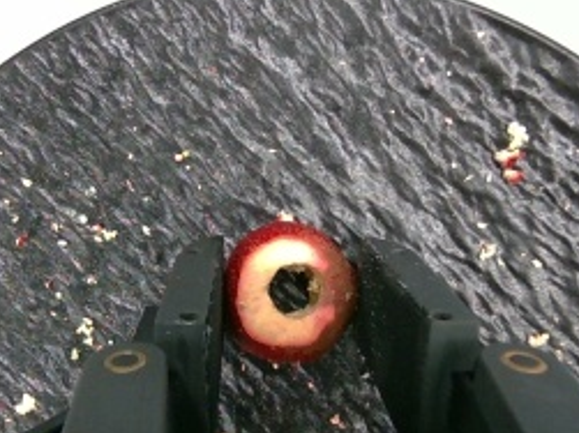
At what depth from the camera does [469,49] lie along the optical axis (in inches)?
4.41

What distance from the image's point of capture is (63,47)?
111mm

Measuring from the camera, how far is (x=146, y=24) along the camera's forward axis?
0.368ft

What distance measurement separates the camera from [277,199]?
0.118 metres

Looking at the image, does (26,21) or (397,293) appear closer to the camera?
(397,293)

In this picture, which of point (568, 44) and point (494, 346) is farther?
point (568, 44)

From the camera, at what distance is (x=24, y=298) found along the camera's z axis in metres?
0.113

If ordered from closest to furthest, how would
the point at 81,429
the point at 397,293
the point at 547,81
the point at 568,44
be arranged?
the point at 81,429 < the point at 397,293 < the point at 547,81 < the point at 568,44

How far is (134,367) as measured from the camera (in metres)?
0.062

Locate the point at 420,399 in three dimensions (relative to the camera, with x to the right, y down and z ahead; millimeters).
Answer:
(19, 26, 73)

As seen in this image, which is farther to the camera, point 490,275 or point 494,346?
point 490,275

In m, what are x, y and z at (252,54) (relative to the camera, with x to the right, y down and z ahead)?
(-0.009, -0.037, 0.115)

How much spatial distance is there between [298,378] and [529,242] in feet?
0.195

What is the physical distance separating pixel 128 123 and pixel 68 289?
4.2 centimetres

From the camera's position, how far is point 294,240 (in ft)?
0.279

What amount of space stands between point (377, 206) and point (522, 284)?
0.036 m

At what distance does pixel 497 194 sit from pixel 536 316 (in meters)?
0.028

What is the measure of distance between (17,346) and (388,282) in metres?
0.088

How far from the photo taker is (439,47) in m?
0.113

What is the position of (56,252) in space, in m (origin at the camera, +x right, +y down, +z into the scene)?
(-0.055, 0.008, 0.114)

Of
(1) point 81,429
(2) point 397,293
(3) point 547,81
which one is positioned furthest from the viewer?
(3) point 547,81

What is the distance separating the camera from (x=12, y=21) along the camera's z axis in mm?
135
